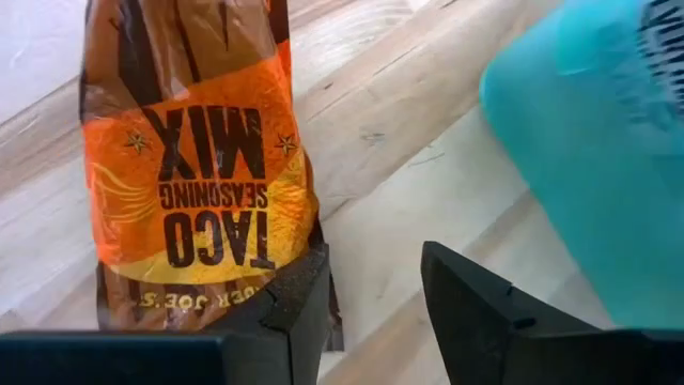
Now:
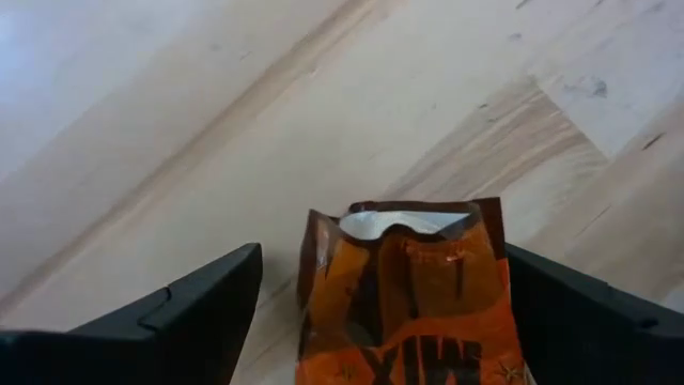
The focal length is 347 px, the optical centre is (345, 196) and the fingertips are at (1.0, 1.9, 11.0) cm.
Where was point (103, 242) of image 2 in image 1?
out of view
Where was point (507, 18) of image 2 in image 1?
out of view
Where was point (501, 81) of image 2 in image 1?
out of view
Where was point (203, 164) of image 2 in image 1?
out of view
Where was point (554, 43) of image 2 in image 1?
out of view
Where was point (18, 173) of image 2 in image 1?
out of view
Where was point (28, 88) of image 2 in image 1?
out of view
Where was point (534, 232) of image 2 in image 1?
[338, 65]
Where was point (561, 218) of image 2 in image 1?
[365, 56]
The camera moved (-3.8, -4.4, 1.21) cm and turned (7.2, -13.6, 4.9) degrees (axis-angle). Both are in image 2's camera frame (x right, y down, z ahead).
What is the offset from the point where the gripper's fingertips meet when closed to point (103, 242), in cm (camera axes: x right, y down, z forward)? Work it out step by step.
In image 1: out of view, so can't triangulate
Depth by eye ≈ 11.3 cm
Right of the camera = (x − centre x) × depth ÷ focal length = (103 − 345) × 11.3 ÷ 347 = -7.9 cm
Down from the camera = (y − centre y) × depth ÷ focal length = (242 − 196) × 11.3 ÷ 347 = 1.5 cm
From the fingertips = (right, down, depth) − fingertips = (-7.9, 1.5, 11.3) − (1.0, 1.9, 11.0) = (-8.9, -0.4, 0.3) cm
Between the fingers? no
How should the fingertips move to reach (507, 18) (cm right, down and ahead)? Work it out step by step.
In image 1: out of view, so can't triangulate
Depth by eye ≈ 11.8 cm
Right of the camera = (x − centre x) × depth ÷ focal length = (507 − 345) × 11.8 ÷ 347 = 5.5 cm
Down from the camera = (y − centre y) × depth ÷ focal length = (18 − 196) × 11.8 ÷ 347 = -6.1 cm
From the fingertips = (right, down, depth) − fingertips = (5.5, -6.1, 11.8) − (1.0, 1.9, 11.0) = (4.5, -8.0, 0.8) cm
Between the fingers? no
